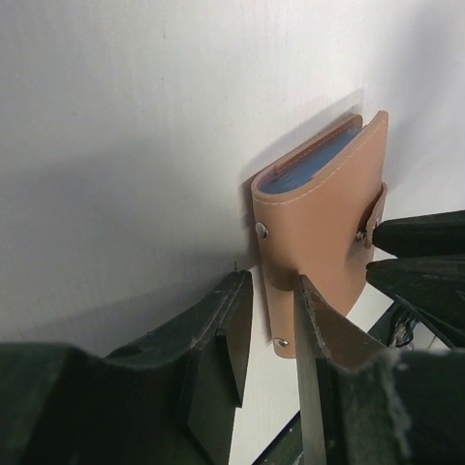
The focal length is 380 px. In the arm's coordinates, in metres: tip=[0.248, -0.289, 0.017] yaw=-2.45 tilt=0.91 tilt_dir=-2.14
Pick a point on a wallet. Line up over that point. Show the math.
Wallet: at (320, 198)
Where the gripper would land: (270, 277)
Offset right in the picture ≈ 0.019 m
Offset up in the picture ≈ 0.031 m
Picture right, in the arm's axes = (cos(yaw), sin(yaw)) = (cos(-2.45), sin(-2.45)) = (-0.770, -0.638)
Picture up, in the arm's axes = (-sin(yaw), cos(yaw)) = (0.638, -0.770)
Move = offset right × picture right + offset up × picture up = 0.019 × (-0.770, -0.638) + 0.031 × (0.638, -0.770) = (0.005, -0.036) m
Target = tip + move = (0.248, -0.289) + (0.005, -0.036) = (0.253, -0.325) m
Distance to move = √(0.005² + (-0.036)²) = 0.036 m
Lined up before the move (within 0.02 m)? 0.036 ≥ 0.02, so no
